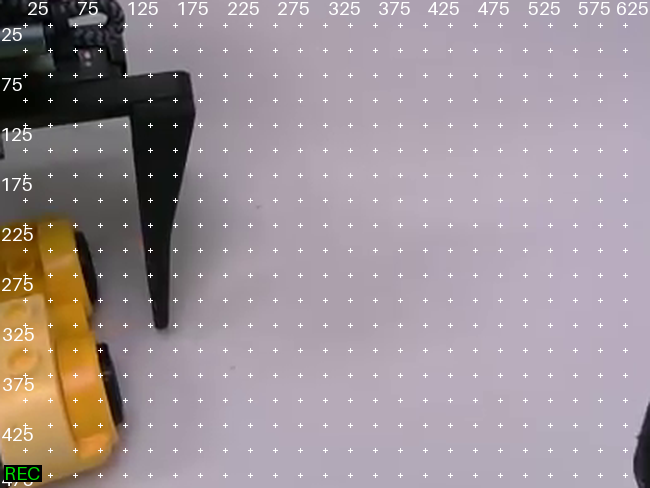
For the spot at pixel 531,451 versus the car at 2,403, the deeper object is the spot at pixel 531,451.
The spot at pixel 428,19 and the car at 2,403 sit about 30.6 cm from each other.
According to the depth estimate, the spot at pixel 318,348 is 24.6 cm from the camera.
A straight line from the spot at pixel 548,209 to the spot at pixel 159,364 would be 18.3 cm long.
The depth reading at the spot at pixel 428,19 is 38.0 cm.
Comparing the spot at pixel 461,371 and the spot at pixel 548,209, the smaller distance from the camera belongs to the spot at pixel 461,371.
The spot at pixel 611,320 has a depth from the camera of 26.7 cm.
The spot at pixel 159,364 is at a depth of 23.5 cm.
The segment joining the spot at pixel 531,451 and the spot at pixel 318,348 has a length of 8.2 cm.
